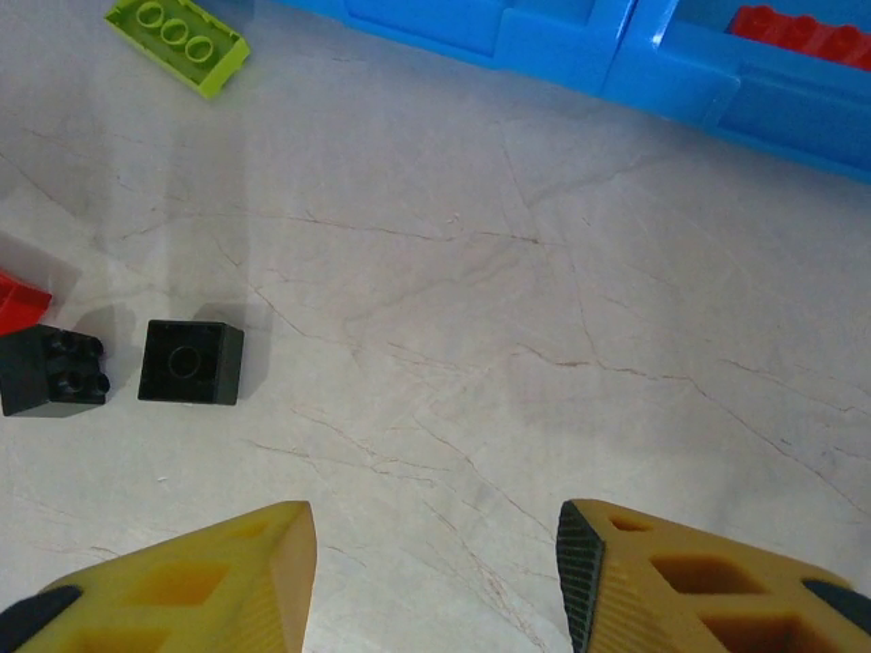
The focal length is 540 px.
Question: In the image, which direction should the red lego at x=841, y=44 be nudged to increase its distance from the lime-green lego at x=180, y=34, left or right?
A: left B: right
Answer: B

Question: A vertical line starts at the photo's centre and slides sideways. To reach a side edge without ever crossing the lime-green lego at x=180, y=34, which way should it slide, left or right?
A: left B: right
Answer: B

